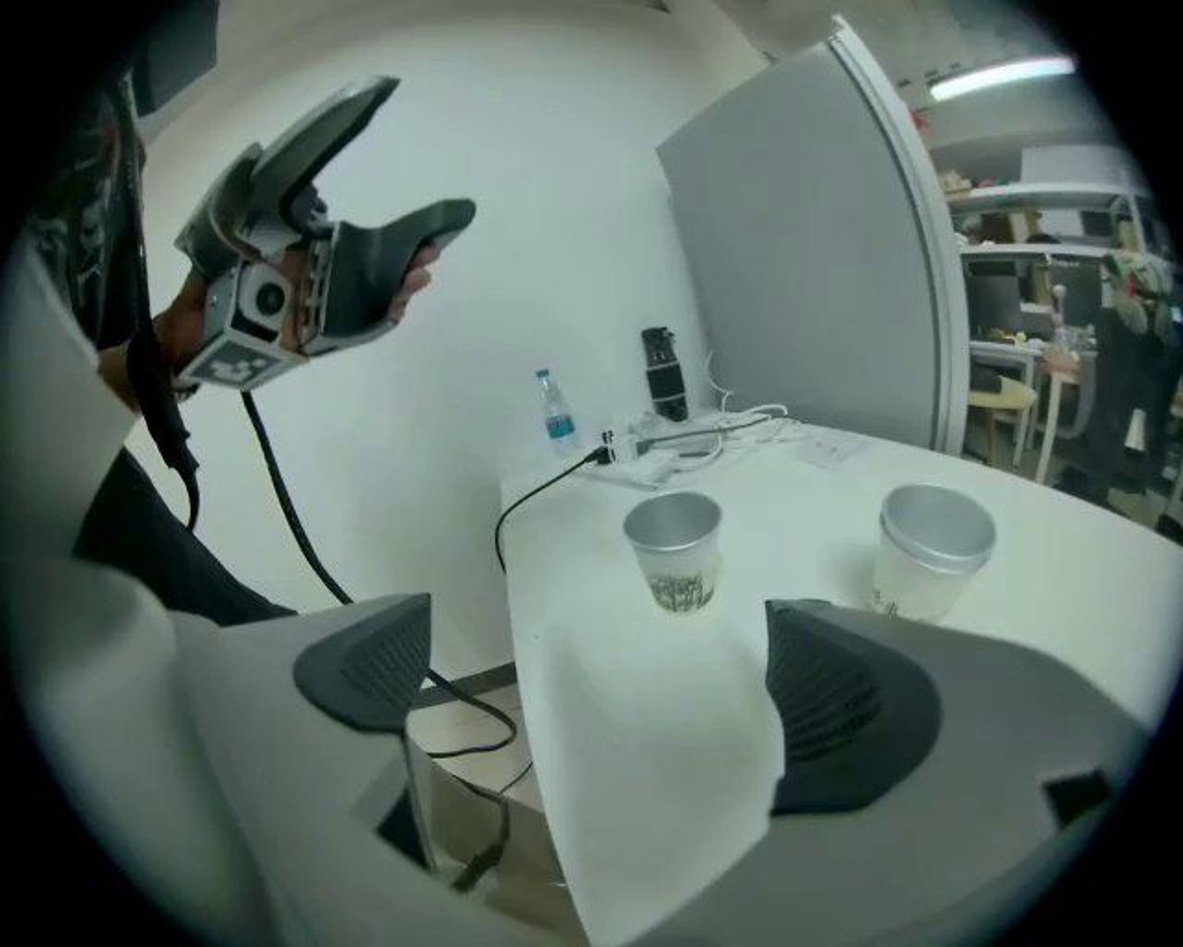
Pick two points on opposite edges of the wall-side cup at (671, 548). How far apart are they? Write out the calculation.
Real span ≈ 9.8 cm
Edges: (671, 492), (671, 611)
Span in pixels = 611 - 492 = 119 px
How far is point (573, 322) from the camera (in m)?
0.644
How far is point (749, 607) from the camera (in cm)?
19.5
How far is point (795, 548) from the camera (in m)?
0.233
